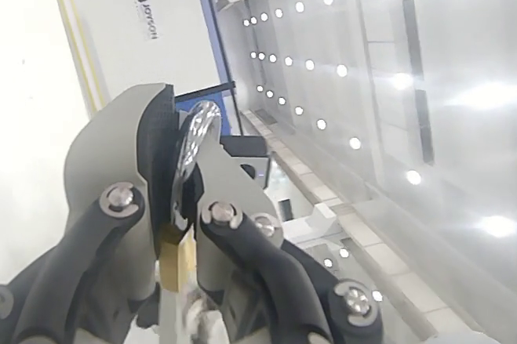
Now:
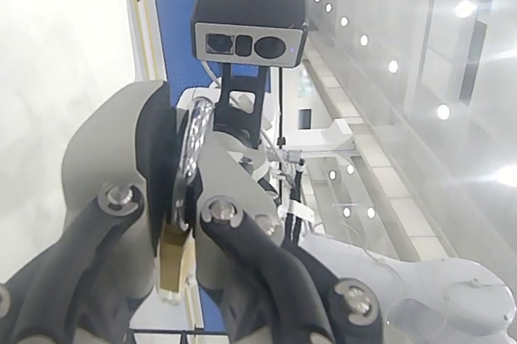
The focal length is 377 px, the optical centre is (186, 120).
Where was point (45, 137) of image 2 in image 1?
hidden
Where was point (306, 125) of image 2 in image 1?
[288, 216]
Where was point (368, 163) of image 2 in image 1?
[359, 243]
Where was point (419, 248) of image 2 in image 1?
[436, 323]
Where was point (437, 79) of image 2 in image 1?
[398, 147]
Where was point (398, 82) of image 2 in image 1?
[364, 157]
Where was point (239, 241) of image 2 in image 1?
on the gripper
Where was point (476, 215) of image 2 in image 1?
[479, 273]
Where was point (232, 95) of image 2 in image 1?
hidden
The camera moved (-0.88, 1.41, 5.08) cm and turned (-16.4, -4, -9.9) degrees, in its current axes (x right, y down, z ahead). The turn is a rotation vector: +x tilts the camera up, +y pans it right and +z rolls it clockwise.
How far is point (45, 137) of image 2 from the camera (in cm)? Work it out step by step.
Match in image 1: hidden, so can't triangulate
Depth ≈ 36.0 cm
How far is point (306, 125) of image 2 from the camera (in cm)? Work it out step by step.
Match in image 1: (288, 216)
Lens distortion: small
Without the rotation = (288, 216) rotated by (16.4, 4, 9.9) degrees = (304, 125)
Parallax in x = 304 − 306 = -2 px, too small to triangulate
Depth ≈ 694.8 cm
